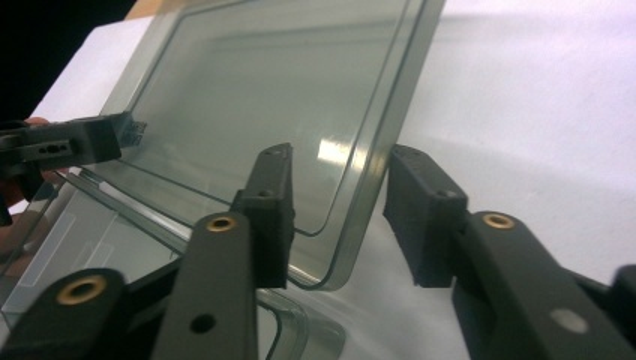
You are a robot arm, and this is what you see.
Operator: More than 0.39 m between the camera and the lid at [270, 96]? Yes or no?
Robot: no
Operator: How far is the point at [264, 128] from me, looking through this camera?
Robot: I'd say 16.9 cm.
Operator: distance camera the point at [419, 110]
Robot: Somewhere near 13.4 cm.
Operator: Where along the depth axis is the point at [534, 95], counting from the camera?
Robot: It's 11.5 cm away.
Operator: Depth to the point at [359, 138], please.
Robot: It's roughly 12.8 cm from the lens.
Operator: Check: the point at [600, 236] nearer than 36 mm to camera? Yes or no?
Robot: no
